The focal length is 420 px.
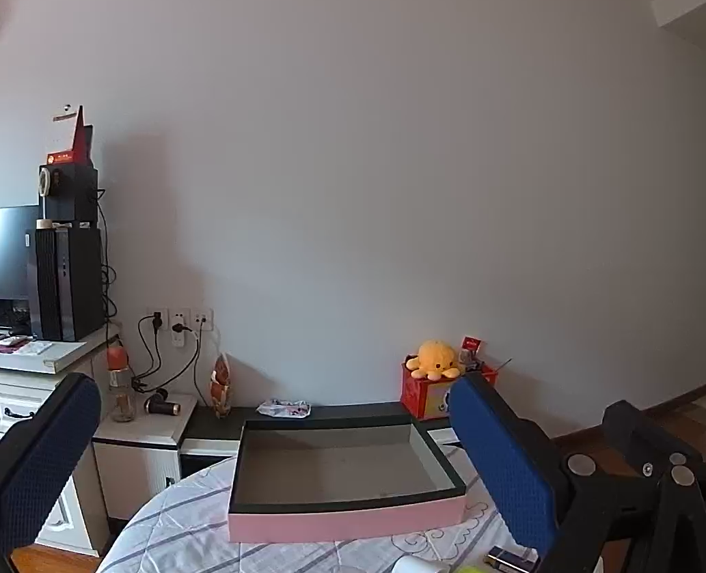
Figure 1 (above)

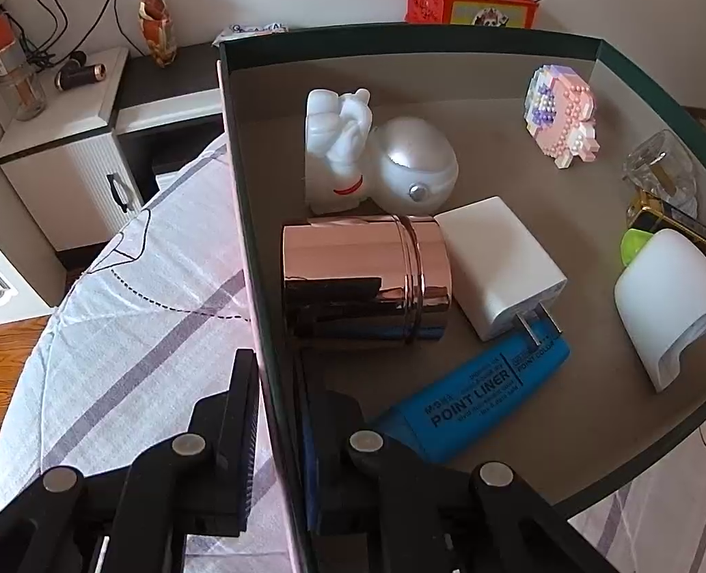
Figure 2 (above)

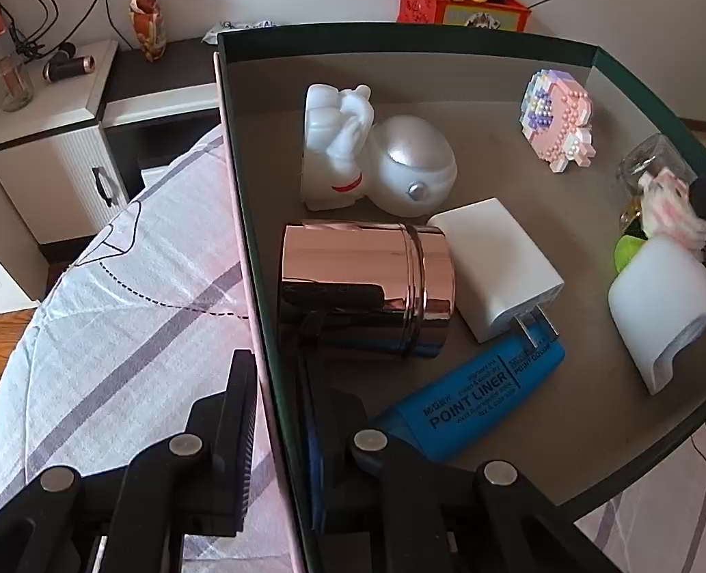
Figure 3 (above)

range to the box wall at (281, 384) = 0.3 ft
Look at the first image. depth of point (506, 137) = 5.6 ft
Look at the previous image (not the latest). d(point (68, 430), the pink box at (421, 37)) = 0.9 ft
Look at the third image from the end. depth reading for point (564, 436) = 6.3 ft
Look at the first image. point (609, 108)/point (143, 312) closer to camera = Point (143, 312)
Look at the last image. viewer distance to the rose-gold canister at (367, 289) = 0.4 ft
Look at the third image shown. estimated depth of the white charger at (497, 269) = 0.5 ft
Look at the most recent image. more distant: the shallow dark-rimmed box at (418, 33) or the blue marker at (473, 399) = The shallow dark-rimmed box
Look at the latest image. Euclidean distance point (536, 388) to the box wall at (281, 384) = 0.4 ft
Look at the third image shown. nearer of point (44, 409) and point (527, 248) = Point (44, 409)
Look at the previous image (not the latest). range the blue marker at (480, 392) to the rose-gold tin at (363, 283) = 0.2 ft
